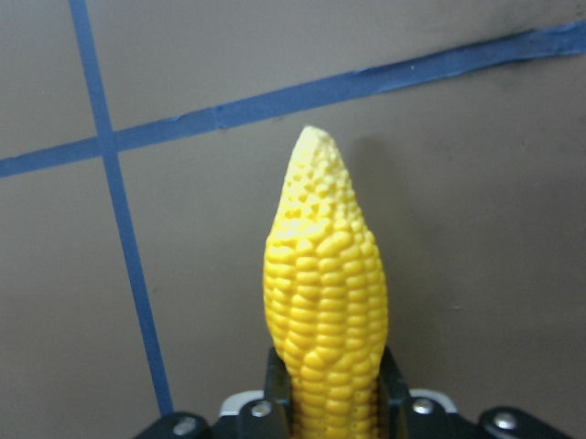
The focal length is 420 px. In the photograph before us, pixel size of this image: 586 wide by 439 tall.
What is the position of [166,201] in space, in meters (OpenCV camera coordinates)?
(-0.062, -0.008, 0.201)

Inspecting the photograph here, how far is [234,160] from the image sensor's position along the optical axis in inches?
7.27

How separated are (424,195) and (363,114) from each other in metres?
0.038

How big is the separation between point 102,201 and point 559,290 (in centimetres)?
20.6

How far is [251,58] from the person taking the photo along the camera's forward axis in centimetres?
17.4

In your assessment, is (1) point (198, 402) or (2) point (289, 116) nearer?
(2) point (289, 116)

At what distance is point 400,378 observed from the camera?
0.431 feet

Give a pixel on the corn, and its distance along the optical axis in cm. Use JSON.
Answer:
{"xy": [322, 293], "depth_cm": 12.6}

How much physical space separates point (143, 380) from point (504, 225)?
19.4cm

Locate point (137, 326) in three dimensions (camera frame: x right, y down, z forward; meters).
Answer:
(-0.083, 0.057, 0.222)

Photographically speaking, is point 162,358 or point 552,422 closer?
point 552,422

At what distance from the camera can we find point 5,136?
0.233 meters

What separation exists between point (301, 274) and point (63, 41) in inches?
6.91

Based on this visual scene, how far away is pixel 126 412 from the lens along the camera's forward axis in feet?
0.775

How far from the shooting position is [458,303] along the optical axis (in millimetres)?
160

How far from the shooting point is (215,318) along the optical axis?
20.3 centimetres

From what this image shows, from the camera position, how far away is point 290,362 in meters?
0.134
